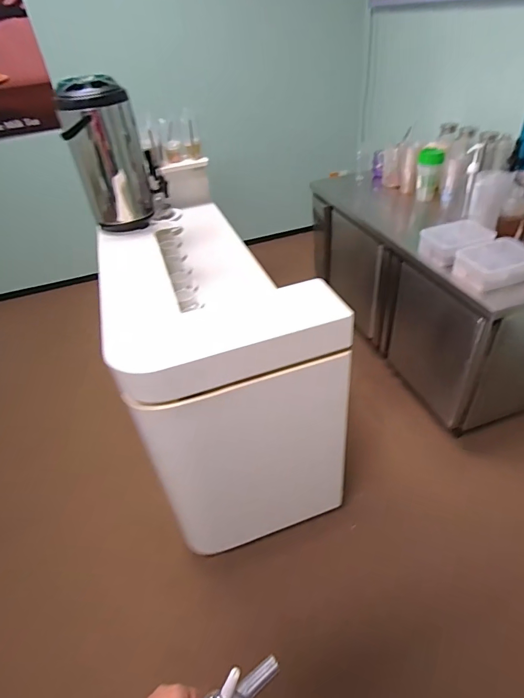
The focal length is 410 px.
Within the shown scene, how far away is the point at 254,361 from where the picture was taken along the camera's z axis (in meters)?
1.037

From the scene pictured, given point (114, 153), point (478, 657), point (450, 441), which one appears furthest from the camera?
point (450, 441)

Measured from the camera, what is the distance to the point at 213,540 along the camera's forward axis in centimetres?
140.1

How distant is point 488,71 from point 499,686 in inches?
92.19

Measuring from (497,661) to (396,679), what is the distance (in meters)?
0.273

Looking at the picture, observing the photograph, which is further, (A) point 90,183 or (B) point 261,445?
(A) point 90,183

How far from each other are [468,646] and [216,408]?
94.7 centimetres

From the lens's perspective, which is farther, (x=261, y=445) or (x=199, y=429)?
(x=261, y=445)

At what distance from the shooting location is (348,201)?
8.012 feet

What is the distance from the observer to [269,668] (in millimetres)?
592

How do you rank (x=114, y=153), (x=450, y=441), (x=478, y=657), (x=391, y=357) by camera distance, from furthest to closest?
(x=391, y=357) → (x=450, y=441) → (x=114, y=153) → (x=478, y=657)

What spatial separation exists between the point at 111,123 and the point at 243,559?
61.68 inches

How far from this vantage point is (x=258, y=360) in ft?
3.406

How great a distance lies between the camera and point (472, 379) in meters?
1.555

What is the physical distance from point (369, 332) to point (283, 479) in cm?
106.1

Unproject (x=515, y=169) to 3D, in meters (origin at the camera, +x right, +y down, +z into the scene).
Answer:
(1.027, -0.727, 1.655)

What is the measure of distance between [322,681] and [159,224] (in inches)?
80.10

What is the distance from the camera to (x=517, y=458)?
180.7 cm

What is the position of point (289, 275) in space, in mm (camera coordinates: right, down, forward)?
(163, -441, 2465)

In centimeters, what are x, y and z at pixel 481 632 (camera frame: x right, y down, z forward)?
(60.0, 77.3, 111.7)

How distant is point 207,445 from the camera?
3.845ft

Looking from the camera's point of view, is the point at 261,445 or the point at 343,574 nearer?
the point at 261,445

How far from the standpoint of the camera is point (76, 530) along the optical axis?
3.757ft
